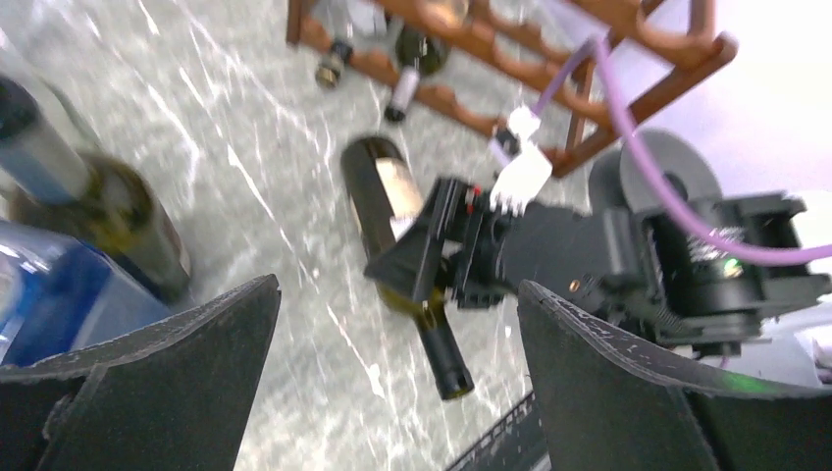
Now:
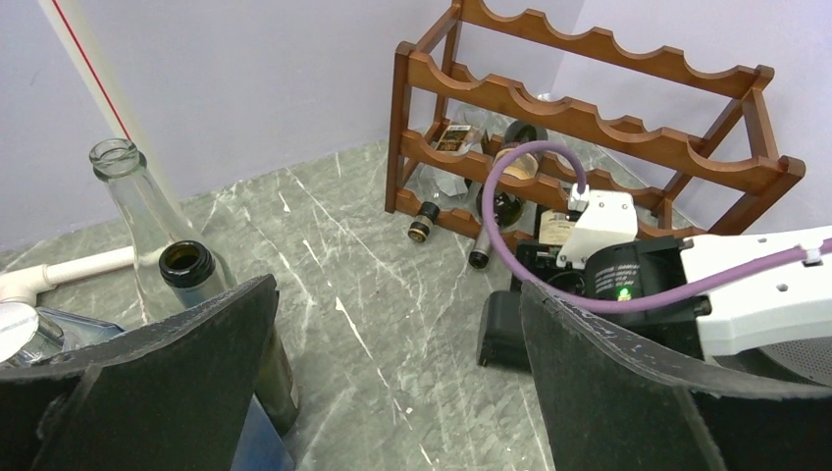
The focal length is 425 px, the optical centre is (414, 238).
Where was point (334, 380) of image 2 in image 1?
[231, 242]
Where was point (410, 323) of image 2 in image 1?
[317, 181]
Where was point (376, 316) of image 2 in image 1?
[277, 172]
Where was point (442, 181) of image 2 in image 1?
[358, 13]
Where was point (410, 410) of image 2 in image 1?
[317, 273]
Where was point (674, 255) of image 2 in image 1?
moved
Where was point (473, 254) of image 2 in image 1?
[389, 111]
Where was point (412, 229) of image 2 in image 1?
[320, 70]
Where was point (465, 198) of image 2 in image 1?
[383, 40]
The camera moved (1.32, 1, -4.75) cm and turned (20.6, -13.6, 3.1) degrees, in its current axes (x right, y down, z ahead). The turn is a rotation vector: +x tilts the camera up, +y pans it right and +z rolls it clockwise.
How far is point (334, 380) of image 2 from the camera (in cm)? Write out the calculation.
Match in image 1: (231, 242)
Lens distortion: small
Without the rotation = (231, 242) rotated by (-20.6, 13.6, -3.1) degrees = (338, 404)
Shift in y = 404 − 380 = 24 px
Pixels from centre = 404 − 238 = 166 px
Depth = (focal length × move down − pixels from centre × move ahead) ÷ shift = (425 × 1 − 166 × (-4.75)) ÷ 24 = (425 − (-788.5)) ÷ 24 = 1213.5 ÷ 24 = 50.6 cm
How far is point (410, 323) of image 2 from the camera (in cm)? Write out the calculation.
Match in image 1: (317, 181)
Lens distortion: small
Without the rotation = (317, 181) rotated by (-20.6, 13.6, -3.1) degrees = (421, 339)
Shift in y = 339 − 323 = 16 px
Pixels from centre = 339 − 238 = 101 px
Depth = (focal length × move down − pixels from centre × move ahead) ÷ shift = (425 × 1 − 101 × (-4.75)) ÷ 16 = (425 − (-479.75)) ÷ 16 = 904.75 ÷ 16 = 56.5 cm
